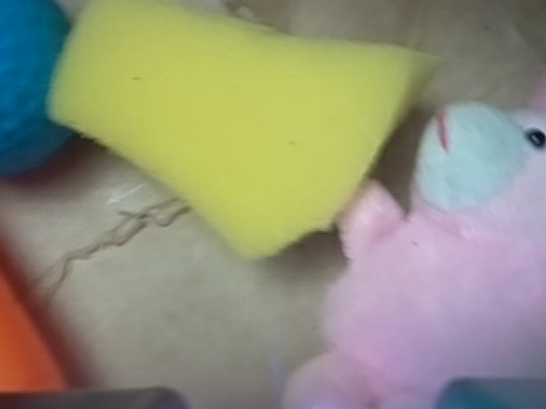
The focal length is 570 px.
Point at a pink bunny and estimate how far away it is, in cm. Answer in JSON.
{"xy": [492, 281], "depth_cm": 9.3}
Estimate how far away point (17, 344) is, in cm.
9.9
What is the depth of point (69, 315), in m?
0.110
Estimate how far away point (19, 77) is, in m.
0.092
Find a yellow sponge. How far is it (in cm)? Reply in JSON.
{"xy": [262, 125], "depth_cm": 9.0}
